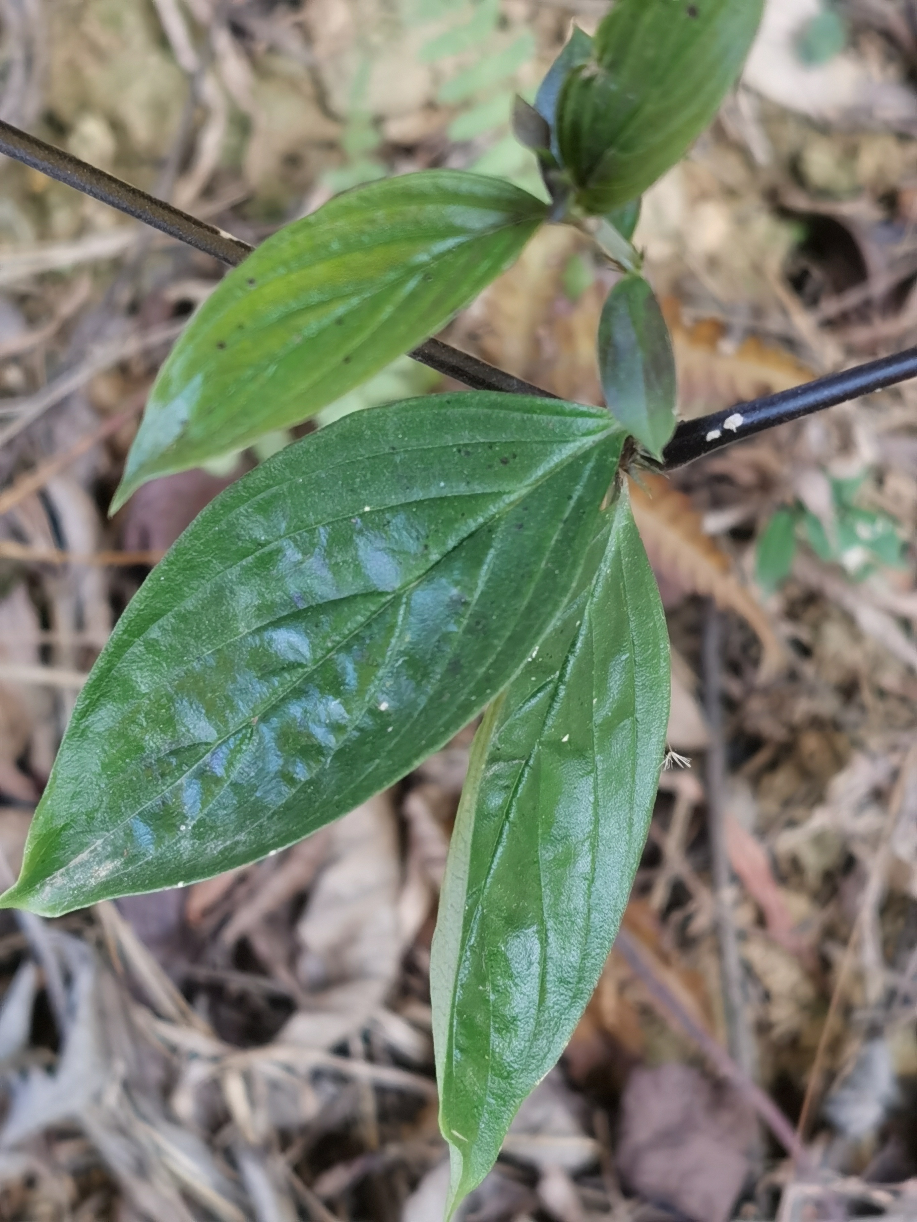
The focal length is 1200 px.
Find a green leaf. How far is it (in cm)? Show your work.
Location: (548, 848)
Opposite edges: (450, 1210), (626, 496)
Size in pixels = sqrt((626 - 450)**2 + (1210 - 496)**2) = 735 px
True size ~ 7.9 cm
Distance = focal length * true size / size in pixels = 1200 * 7.9 / 735 = 12.9 cm
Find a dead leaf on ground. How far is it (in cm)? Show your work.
Location: (350, 928)
Opposite edges: (323, 1047), (382, 793)
Size in pixels = sqrt((382 - 323)**2 + (1047 - 793)**2) = 261 px
True size ~ 4.9 cm
Distance = focal length * true size / size in pixels = 1200 * 4.9 / 261 = 22.5 cm
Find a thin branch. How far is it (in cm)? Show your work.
Location: (718, 844)
Opposite edges: (707, 603), (751, 1076)
Size in pixels = sqrt((751 - 707)**2 + (1076 - 603)**2) = 475 px
True size ~ 9.5 cm
Distance = focal length * true size / size in pixels = 1200 * 9.5 / 475 = 24.0 cm
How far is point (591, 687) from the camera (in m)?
0.131
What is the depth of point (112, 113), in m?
0.251
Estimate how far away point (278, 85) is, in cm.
25.9
